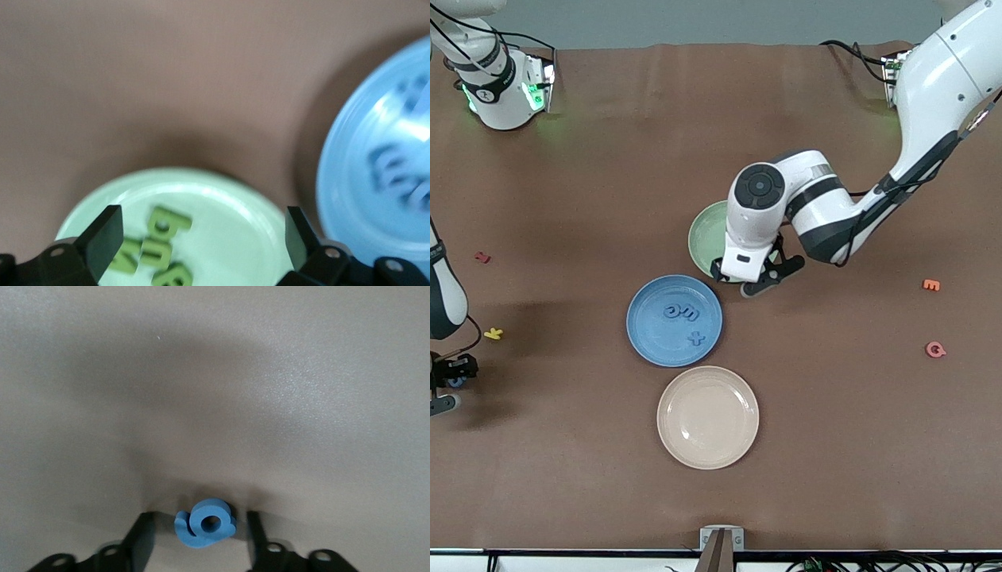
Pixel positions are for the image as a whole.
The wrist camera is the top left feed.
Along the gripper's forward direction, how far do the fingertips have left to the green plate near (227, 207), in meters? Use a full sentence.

In the pointing direction, the distance still to close between the jaws and the green plate near (227, 207) is 0.048 m.

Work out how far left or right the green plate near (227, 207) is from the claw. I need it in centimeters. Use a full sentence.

To line the gripper up with the green plate near (227, 207), it needs to move 1.5 cm to the right.

